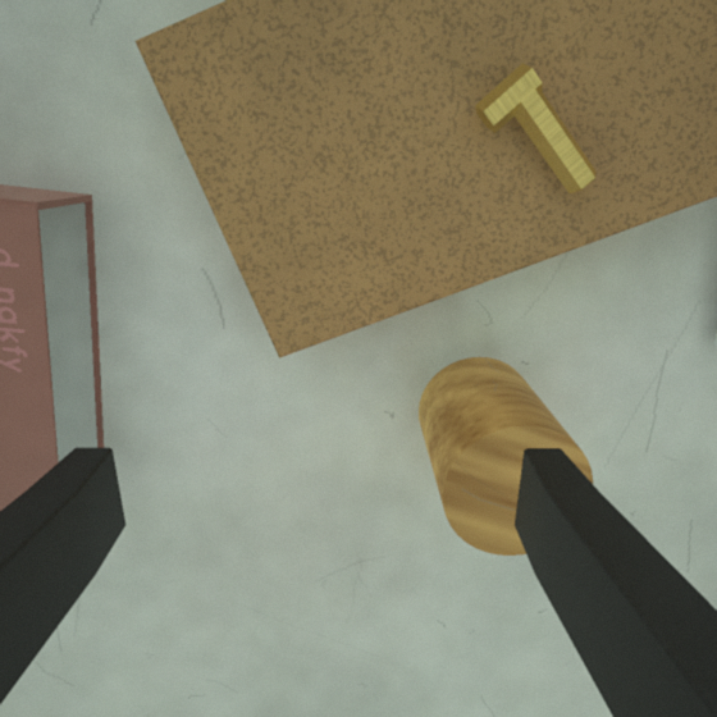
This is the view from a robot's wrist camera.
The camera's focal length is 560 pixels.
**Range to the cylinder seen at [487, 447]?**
Roughly 5.7 in

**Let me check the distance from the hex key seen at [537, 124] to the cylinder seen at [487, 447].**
Roughly 3.3 in

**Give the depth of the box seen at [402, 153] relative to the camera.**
Roughly 6.0 in

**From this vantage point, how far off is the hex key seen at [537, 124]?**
Roughly 5.6 in

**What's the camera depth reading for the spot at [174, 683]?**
Roughly 9.6 in

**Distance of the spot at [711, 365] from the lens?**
Roughly 7.8 in

